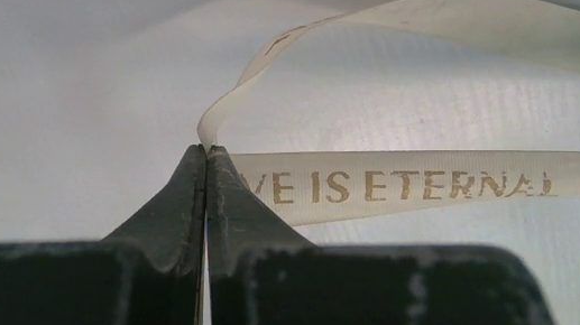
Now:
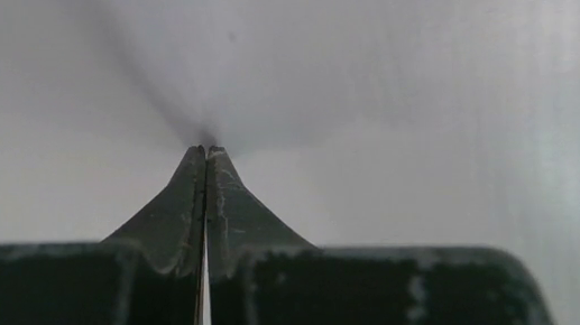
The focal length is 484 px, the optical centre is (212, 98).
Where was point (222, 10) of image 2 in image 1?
hidden
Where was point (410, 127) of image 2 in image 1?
hidden
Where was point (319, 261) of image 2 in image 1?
on the gripper
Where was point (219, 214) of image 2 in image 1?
on the gripper
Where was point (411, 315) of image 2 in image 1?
on the gripper
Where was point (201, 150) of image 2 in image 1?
on the gripper
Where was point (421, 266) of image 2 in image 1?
on the gripper
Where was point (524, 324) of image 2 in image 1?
on the gripper
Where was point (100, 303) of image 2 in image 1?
on the gripper
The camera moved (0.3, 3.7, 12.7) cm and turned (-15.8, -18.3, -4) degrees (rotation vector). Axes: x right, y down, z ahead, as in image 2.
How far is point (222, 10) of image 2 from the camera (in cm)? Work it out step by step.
In image 1: hidden, so can't triangulate
Depth by eye ≈ 12.4 cm
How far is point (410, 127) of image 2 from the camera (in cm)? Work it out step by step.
In image 1: hidden, so can't triangulate
Depth by eye ≈ 12.8 cm
